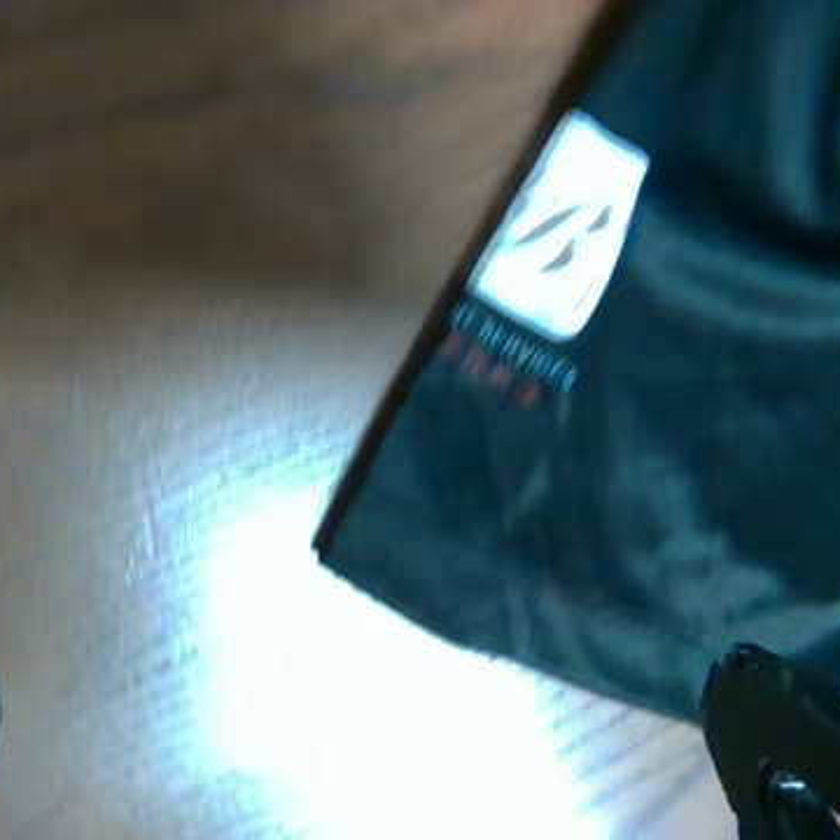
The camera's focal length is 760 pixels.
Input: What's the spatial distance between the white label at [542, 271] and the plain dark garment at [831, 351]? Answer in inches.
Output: 3.2
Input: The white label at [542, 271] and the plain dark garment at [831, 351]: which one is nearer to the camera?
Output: white label
